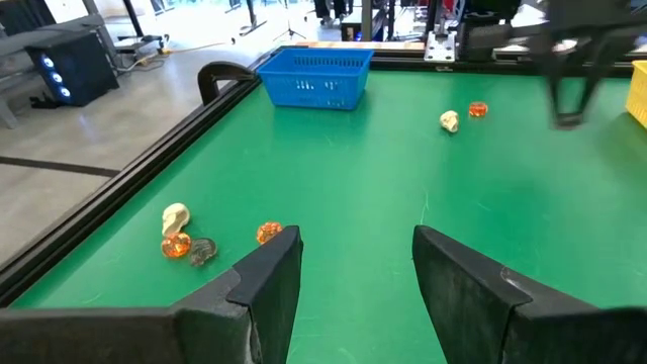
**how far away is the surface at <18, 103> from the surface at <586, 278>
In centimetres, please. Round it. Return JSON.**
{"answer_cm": 387}

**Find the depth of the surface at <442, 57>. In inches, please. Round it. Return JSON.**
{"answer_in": 22}

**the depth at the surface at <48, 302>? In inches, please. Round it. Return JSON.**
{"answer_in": 10}

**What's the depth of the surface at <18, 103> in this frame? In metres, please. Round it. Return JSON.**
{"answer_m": 2.77}

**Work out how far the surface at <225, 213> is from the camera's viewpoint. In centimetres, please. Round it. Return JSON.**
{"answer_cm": 32}

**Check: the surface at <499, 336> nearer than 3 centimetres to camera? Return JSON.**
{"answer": false}

